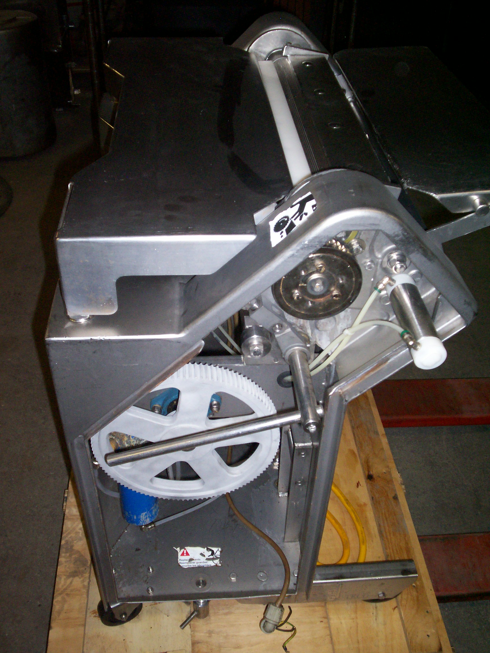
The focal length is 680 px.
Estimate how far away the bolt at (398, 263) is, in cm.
84.0
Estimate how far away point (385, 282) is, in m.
0.841
